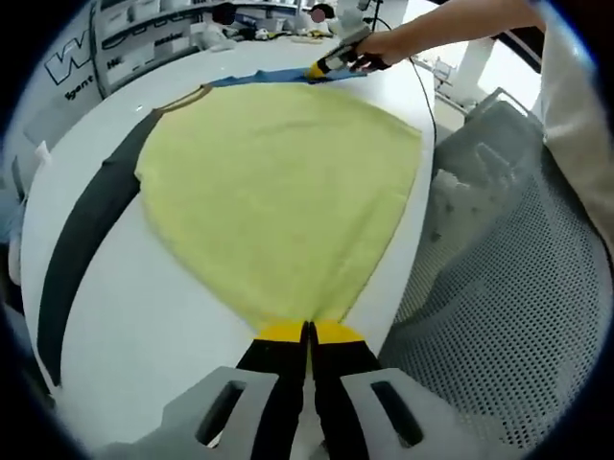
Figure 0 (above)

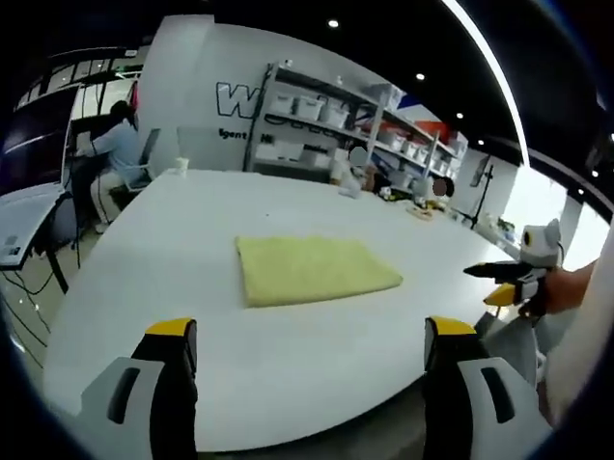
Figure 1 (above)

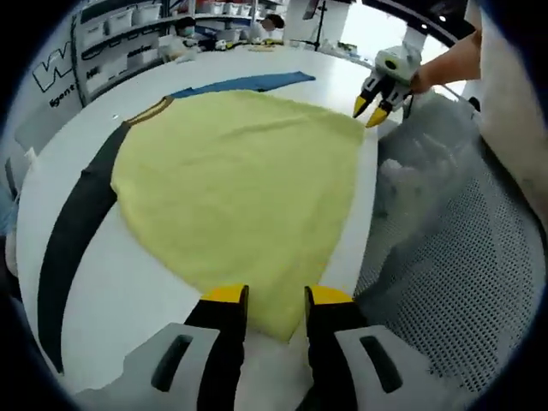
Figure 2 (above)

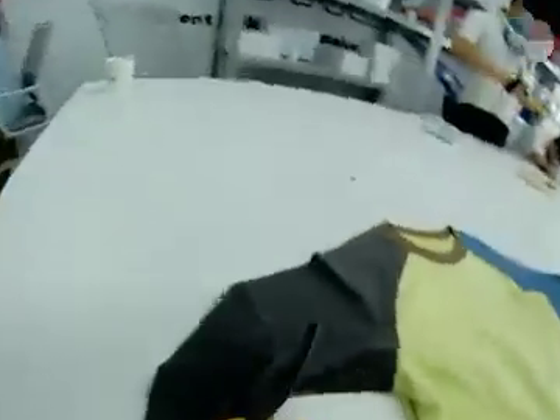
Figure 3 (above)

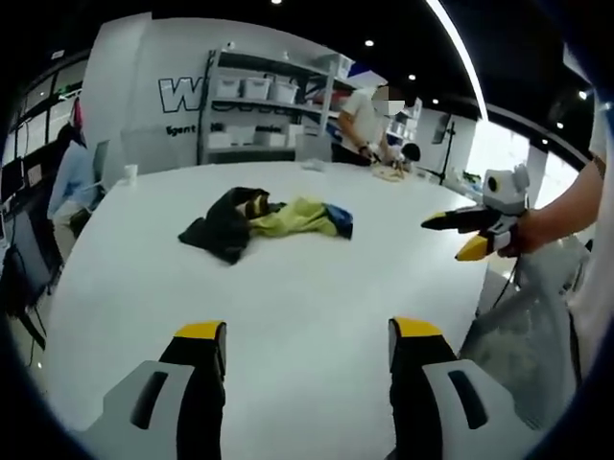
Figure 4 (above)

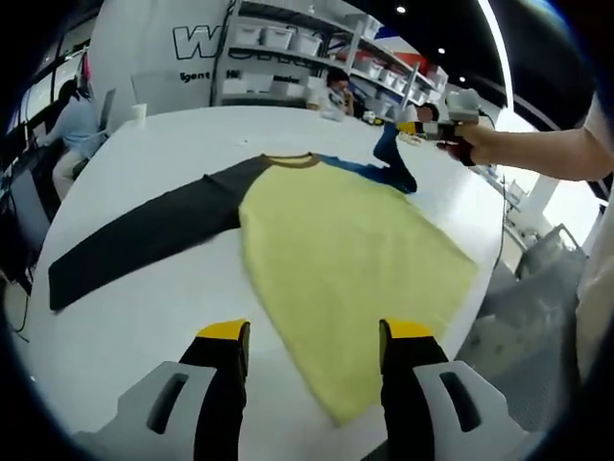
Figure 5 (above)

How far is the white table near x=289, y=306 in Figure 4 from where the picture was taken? 27.3 centimeters.
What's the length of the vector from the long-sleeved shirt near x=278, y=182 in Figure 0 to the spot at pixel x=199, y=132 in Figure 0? That's roughly 14.6 centimeters.
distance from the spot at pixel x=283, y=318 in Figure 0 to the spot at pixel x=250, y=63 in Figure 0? approx 64.5 centimeters
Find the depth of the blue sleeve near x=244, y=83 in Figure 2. 38.3 centimeters.
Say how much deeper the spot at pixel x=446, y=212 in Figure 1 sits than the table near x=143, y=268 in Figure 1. It's 148.9 centimeters farther away.
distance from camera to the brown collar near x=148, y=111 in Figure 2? I'd say 27.8 centimeters.
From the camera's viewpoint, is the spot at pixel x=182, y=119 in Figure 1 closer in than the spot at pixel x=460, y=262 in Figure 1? nope
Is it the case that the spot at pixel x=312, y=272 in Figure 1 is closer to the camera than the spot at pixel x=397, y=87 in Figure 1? yep
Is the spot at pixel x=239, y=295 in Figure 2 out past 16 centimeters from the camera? nope
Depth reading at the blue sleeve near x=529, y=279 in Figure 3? About 39.9 centimeters.
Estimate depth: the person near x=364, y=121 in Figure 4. The depth is 134.5 centimeters.
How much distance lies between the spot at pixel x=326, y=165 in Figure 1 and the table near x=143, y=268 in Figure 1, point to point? Approximately 253.4 centimeters.
